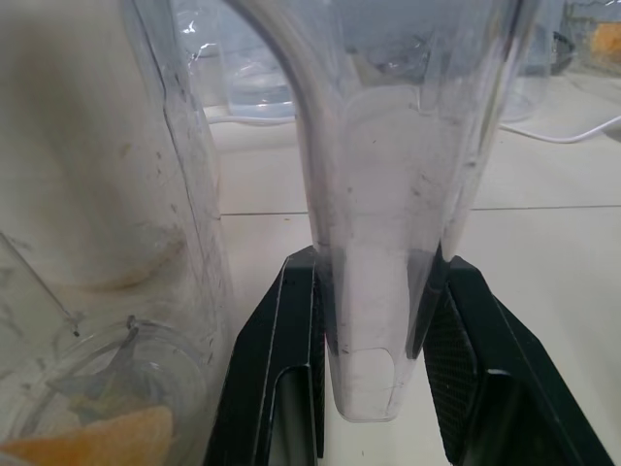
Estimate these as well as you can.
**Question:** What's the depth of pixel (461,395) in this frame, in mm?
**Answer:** 63 millimeters

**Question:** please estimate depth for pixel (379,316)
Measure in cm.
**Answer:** 7.4 centimeters

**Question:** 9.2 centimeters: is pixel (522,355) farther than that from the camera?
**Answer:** No

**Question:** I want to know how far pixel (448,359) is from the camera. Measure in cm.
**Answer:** 6.8 centimeters

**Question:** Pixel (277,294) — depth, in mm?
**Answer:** 71 millimeters

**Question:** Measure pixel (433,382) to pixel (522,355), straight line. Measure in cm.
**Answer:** 2.1 centimeters

